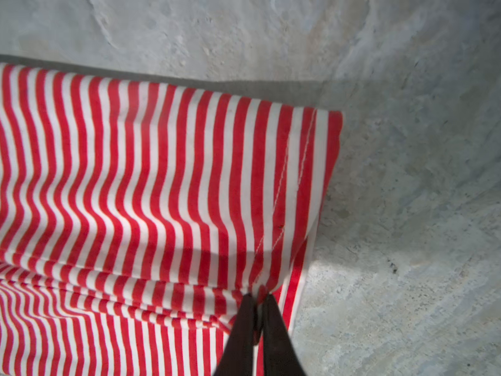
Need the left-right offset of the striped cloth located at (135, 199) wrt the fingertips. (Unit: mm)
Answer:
Roughly 61 millimeters left.
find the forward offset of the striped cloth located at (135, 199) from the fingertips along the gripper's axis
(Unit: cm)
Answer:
Approximately 3 centimeters.
